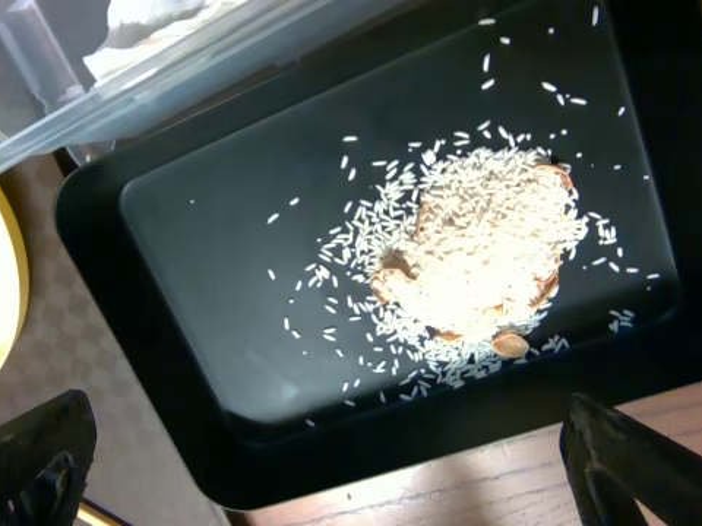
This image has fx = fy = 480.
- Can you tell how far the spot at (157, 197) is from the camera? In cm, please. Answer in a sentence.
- In this image, the depth of the spot at (157, 197) is roughly 23.9 cm.
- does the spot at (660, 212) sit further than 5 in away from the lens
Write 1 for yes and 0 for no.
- 1
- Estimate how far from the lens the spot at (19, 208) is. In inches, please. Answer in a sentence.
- The spot at (19, 208) appears at a camera distance of 9.6 in.
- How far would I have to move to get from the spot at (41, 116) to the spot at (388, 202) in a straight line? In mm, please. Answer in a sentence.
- Measured point to point, the spot at (41, 116) and the spot at (388, 202) are 175 mm apart.
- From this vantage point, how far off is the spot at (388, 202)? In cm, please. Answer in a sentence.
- In this image, the depth of the spot at (388, 202) is roughly 23.5 cm.
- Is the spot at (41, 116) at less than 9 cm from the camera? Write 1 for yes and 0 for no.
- 0
